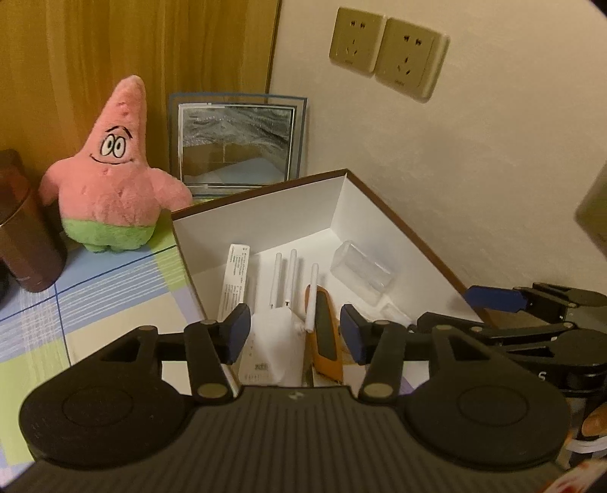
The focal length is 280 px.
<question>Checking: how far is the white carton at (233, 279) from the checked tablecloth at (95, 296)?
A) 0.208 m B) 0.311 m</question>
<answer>A)</answer>
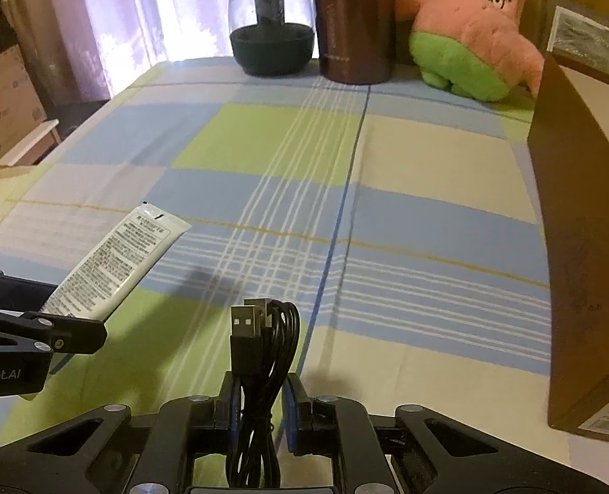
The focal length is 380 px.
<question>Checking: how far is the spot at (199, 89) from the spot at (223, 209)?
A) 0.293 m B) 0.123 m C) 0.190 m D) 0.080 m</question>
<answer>A)</answer>
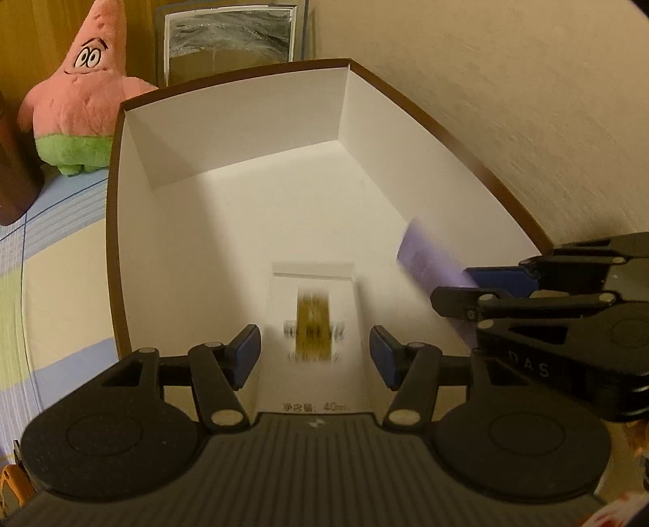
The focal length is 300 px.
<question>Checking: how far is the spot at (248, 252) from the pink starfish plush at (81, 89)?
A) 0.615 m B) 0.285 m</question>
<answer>B)</answer>
